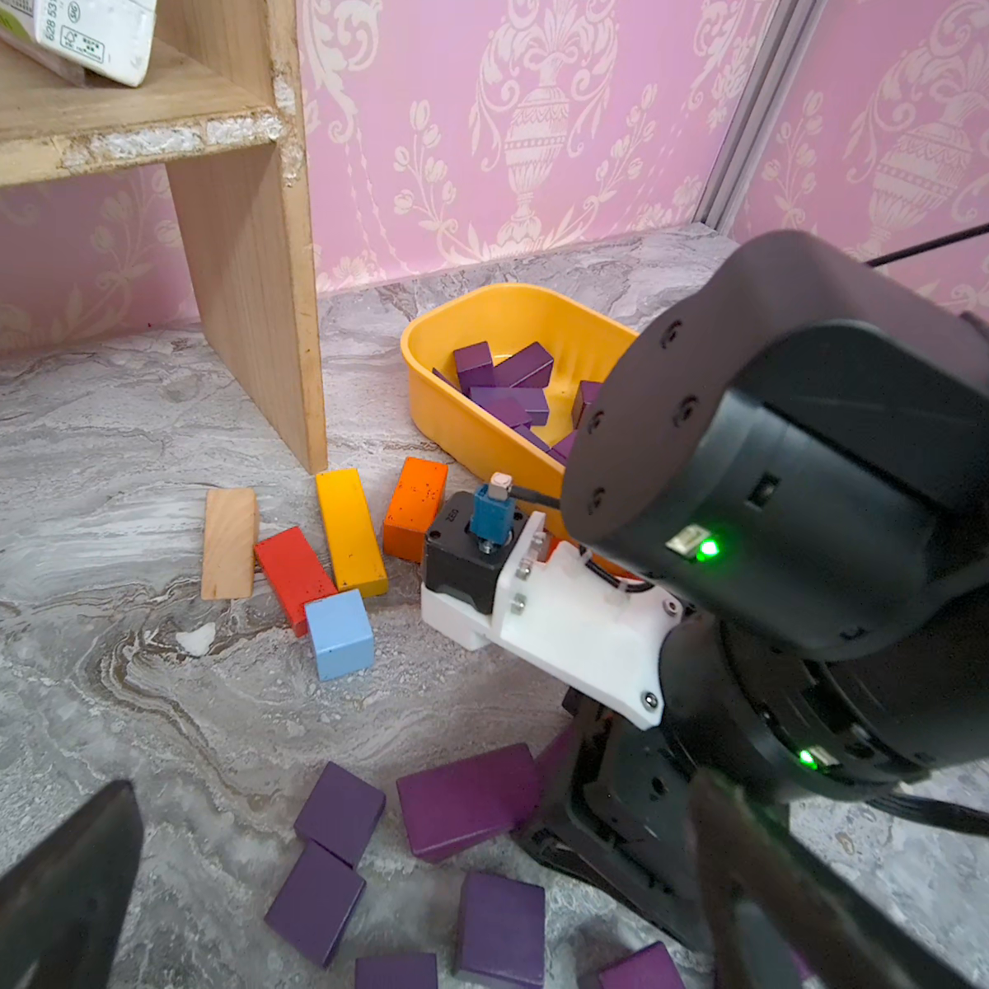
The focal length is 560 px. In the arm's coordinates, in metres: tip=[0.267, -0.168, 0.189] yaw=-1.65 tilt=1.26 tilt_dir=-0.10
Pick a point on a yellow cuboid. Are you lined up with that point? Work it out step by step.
Yellow cuboid: pixel (349, 531)
Going straight down, the gripper lands at: (383, 951)
Error right in the image ≈ -0.029 m
Error up in the image ≈ 0.197 m
Image right, in the arm's axes = (cos(yaw), sin(yaw)) = (cos(-1.65), sin(-1.65)) = (-0.079, -0.997)
Image up, in the arm's axes = (-sin(yaw), cos(yaw)) = (0.997, -0.079)
Move = error right · image right + error up · image up = -0.029 · (-0.079, -0.997) + 0.197 · (0.997, -0.079) = (0.199, 0.013) m
Target = tip + move = (0.267, -0.168) + (0.199, 0.013) = (0.466, -0.155) m
Length of the move = √(0.199² + 0.013²) = 0.199 m
Lined up (within 0.02 m)? 0.199 ≥ 0.02, so no
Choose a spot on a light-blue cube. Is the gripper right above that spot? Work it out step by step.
Light-blue cube: pixel (340, 633)
Going straight down, the gripper lands at: (383, 951)
Error right in the image ≈ -0.028 m
Error up in the image ≈ 0.121 m
Image right, in the arm's axes = (cos(yaw), sin(yaw)) = (cos(-1.65), sin(-1.65)) = (-0.079, -0.997)
Image up, in the arm's axes = (-sin(yaw), cos(yaw)) = (0.997, -0.079)
Move = error right · image right + error up · image up = -0.028 · (-0.079, -0.997) + 0.121 · (0.997, -0.079) = (0.123, 0.018) m
Target = tip + move = (0.267, -0.168) + (0.123, 0.018) = (0.390, -0.150) m
Length of the move = √(0.123² + 0.018²) = 0.124 m
Lined up (within 0.02 m)? 0.124 ≥ 0.02, so no
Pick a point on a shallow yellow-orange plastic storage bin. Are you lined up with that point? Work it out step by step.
Shallow yellow-orange plastic storage bin: pixel (453, 411)
Going straight down, the gripper lands at: (383, 951)
Error right in the image ≈ 0.035 m
Error up in the image ≈ 0.267 m
Image right, in the arm's axes = (cos(yaw), sin(yaw)) = (cos(-1.65), sin(-1.65)) = (-0.079, -0.997)
Image up, in the arm's axes = (-sin(yaw), cos(yaw)) = (0.997, -0.079)
Move = error right · image right + error up · image up = 0.035 · (-0.079, -0.997) + 0.267 · (0.997, -0.079) = (0.263, -0.056) m
Target = tip + move = (0.267, -0.168) + (0.263, -0.056) = (0.530, -0.224) m
Length of the move = √(0.263² + (-0.056)²) = 0.269 m
Lined up (within 0.02 m)? 0.269 ≥ 0.02, so no
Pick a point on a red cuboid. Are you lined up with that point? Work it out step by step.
Red cuboid: pixel (294, 573)
Going straight down, the gripper lands at: (383, 951)
Error right in the image ≈ -0.058 m
Error up in the image ≈ 0.166 m
Image right, in the arm's axes = (cos(yaw), sin(yaw)) = (cos(-1.65), sin(-1.65)) = (-0.079, -0.997)
Image up, in the arm's axes = (-sin(yaw), cos(yaw)) = (0.997, -0.079)
Move = error right · image right + error up · image up = -0.058 · (-0.079, -0.997) + 0.166 · (0.997, -0.079) = (0.170, 0.045) m
Target = tip + move = (0.267, -0.168) + (0.170, 0.045) = (0.437, -0.123) m
Length of the move = √(0.170² + 0.045²) = 0.176 m
Lined up (within 0.02 m)? 0.176 ≥ 0.02, so no
